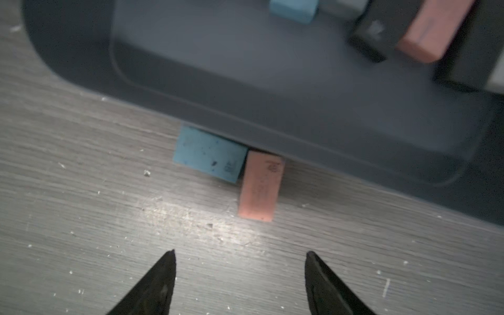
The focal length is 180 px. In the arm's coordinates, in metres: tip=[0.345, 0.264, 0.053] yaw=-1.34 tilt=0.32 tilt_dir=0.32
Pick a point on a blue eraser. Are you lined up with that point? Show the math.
Blue eraser: pixel (207, 152)
Going straight down, the gripper lands at: (246, 223)
Error right in the image ≈ -0.026 m
Error up in the image ≈ 0.051 m
Image right, in the arm's axes = (cos(yaw), sin(yaw)) = (cos(-1.34), sin(-1.34)) = (0.229, -0.973)
Image up, in the arm's axes = (-sin(yaw), cos(yaw)) = (0.973, 0.229)
Move = error right · image right + error up · image up = -0.026 · (0.229, -0.973) + 0.051 · (0.973, 0.229) = (0.044, 0.037) m
Goal = tip + move = (0.345, 0.264) + (0.044, 0.037) = (0.389, 0.301) m
Distance to move = √(0.044² + 0.037²) = 0.057 m
Lined up (within 0.02 m)? 0.057 ≥ 0.02, so no
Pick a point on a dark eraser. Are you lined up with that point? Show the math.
Dark eraser: pixel (382, 25)
Going straight down, the gripper lands at: (246, 223)
Error right in the image ≈ 0.075 m
Error up in the image ≈ 0.119 m
Image right, in the arm's axes = (cos(yaw), sin(yaw)) = (cos(-1.34), sin(-1.34)) = (0.229, -0.973)
Image up, in the arm's axes = (-sin(yaw), cos(yaw)) = (0.973, 0.229)
Move = error right · image right + error up · image up = 0.075 · (0.229, -0.973) + 0.119 · (0.973, 0.229) = (0.133, -0.046) m
Goal = tip + move = (0.345, 0.264) + (0.133, -0.046) = (0.478, 0.218) m
Distance to move = √(0.133² + (-0.046)²) = 0.141 m
Lined up (within 0.02 m)? 0.141 ≥ 0.02, so no
